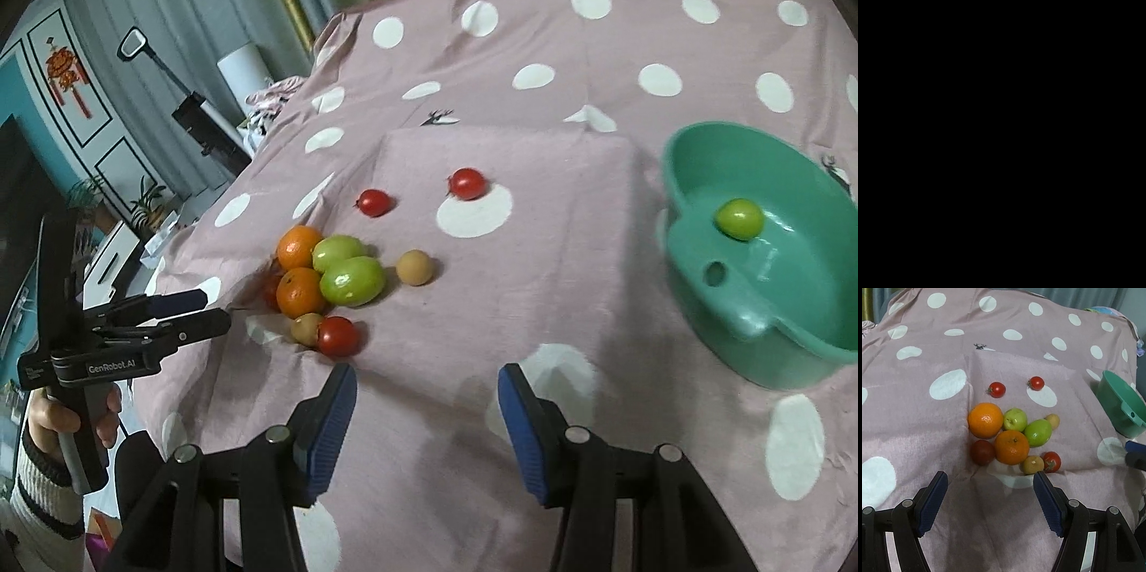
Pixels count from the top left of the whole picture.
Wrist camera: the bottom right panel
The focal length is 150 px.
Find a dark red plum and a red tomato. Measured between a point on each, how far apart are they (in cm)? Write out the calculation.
Dark red plum: pixel (982, 452), depth ≈ 16.8 cm
Red tomato: pixel (1052, 461), depth ≈ 17.6 cm
Gap in the image plane ≈ 8.8 cm
Depth gap = 17.6 - 16.8 = 0.8 cm
Straight-line distance = sqrt(gap in the image plane^2 + depth gap^2) = sqrt(8.8^2 + 0.8^2) = 8.8 cm
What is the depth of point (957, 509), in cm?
12.8
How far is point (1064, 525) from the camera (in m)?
0.06
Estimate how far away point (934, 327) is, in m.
0.40
